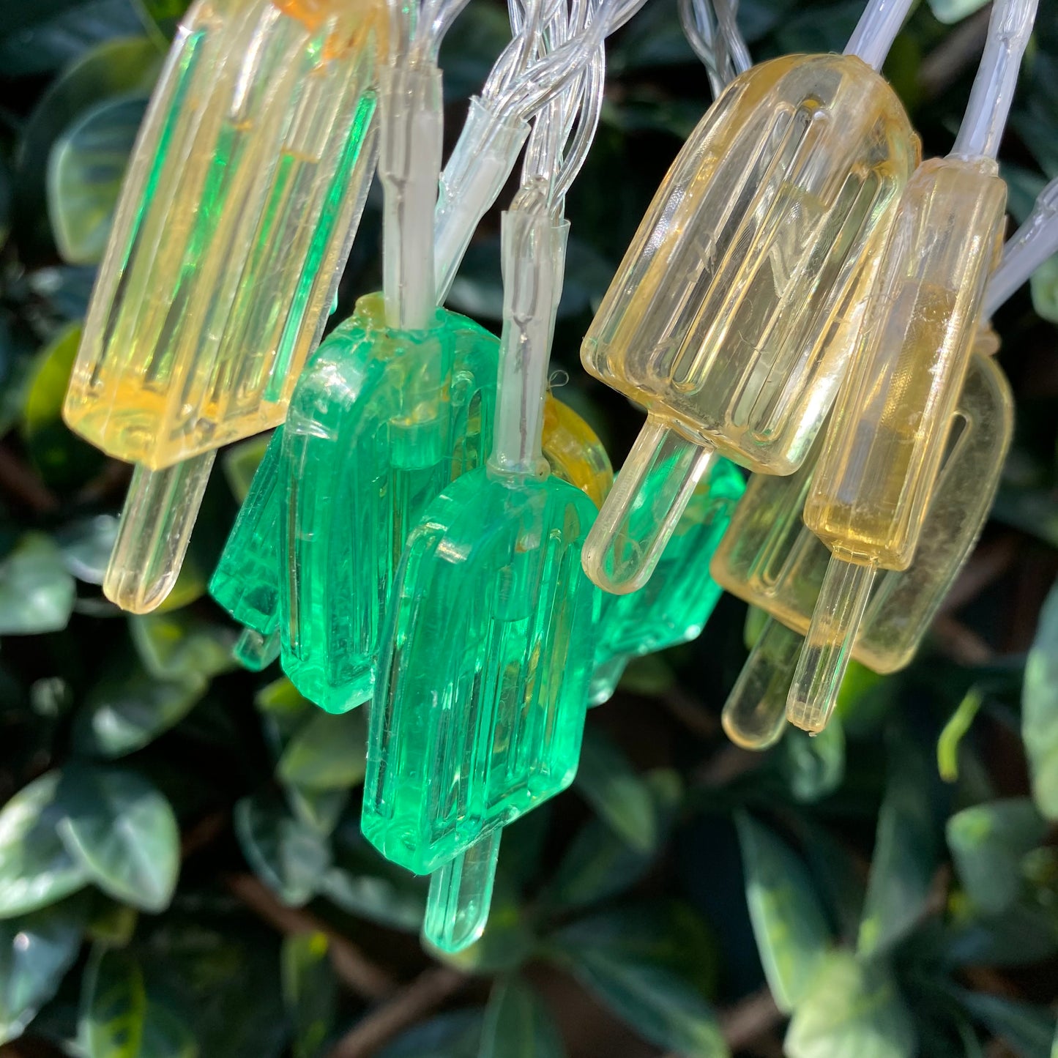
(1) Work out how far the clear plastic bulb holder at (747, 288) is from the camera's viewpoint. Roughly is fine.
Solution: About 5 inches
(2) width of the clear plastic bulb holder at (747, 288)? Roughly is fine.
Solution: About 1 inch
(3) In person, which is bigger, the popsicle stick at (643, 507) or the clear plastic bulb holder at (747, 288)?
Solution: The clear plastic bulb holder
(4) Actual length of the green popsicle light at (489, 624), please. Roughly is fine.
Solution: About 3 inches
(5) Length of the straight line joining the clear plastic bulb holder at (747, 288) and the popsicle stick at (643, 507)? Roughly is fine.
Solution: About 1 inch
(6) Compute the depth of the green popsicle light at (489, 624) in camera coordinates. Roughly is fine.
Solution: About 6 inches
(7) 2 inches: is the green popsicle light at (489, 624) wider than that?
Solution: No
